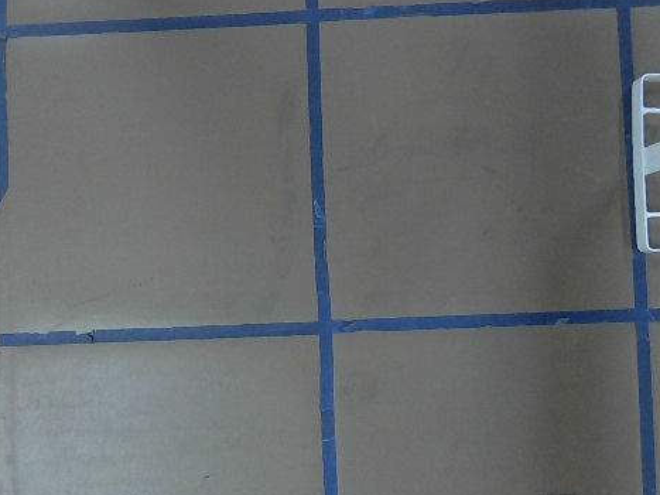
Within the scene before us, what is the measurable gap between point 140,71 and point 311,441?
0.312 meters

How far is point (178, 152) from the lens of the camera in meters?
0.502

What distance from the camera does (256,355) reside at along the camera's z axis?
49.3 cm

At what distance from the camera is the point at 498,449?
0.494 metres

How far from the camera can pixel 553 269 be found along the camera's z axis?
504 millimetres

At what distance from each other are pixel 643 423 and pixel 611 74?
0.263 metres

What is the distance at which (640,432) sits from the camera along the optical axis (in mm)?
498

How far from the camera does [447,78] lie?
0.512 meters

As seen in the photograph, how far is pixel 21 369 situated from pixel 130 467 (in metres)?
0.112

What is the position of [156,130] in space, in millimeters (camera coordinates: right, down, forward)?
(-133, -89, 502)

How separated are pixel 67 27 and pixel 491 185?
0.348 m

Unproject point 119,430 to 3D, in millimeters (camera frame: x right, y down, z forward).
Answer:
(-160, 139, 486)

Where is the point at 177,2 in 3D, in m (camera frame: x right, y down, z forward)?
(-0.118, -0.189, 0.510)

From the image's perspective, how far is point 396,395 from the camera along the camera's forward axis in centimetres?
49.4

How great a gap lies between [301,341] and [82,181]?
0.208 metres

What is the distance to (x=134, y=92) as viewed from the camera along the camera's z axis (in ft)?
1.652

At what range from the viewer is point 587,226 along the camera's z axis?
0.507m

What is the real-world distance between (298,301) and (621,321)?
0.242 meters
